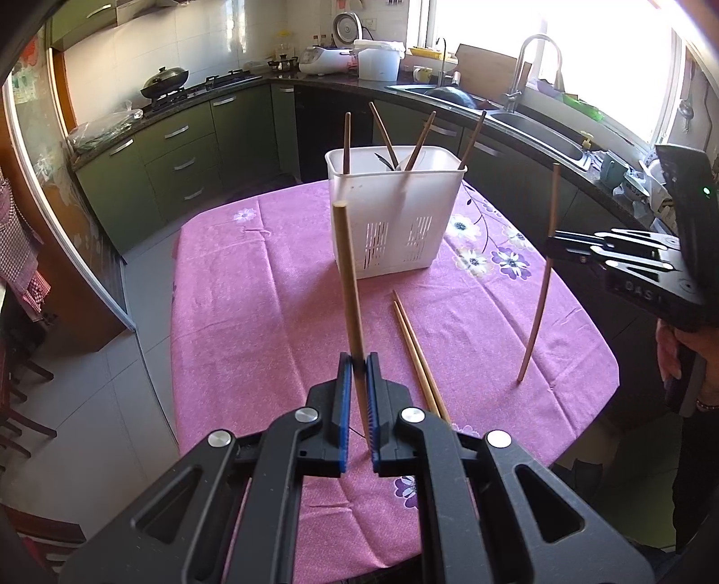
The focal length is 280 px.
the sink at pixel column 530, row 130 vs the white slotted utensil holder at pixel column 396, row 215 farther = sink
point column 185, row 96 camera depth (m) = 1.095
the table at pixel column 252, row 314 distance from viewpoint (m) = 0.326
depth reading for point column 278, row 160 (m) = 1.754
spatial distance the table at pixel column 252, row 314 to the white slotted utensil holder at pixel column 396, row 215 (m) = 0.207
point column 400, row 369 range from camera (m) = 0.290
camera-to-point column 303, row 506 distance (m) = 0.198
